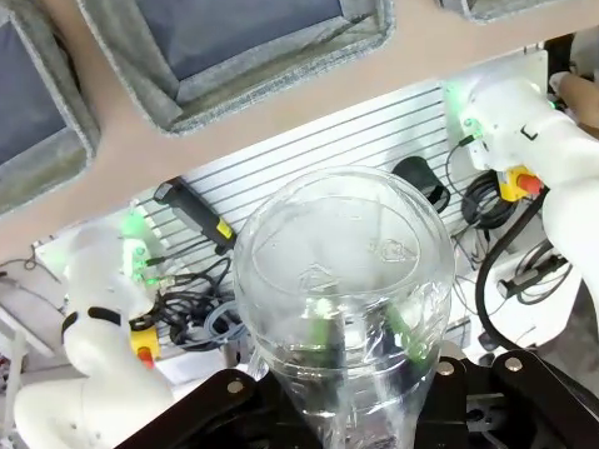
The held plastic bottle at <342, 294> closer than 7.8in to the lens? yep
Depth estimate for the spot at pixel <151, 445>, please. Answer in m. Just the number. 0.089
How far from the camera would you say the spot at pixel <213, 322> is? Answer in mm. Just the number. 972
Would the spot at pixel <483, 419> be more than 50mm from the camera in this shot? yep
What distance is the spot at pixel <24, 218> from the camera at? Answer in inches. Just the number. 22.7
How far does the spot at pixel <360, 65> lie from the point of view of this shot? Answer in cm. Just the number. 54.9
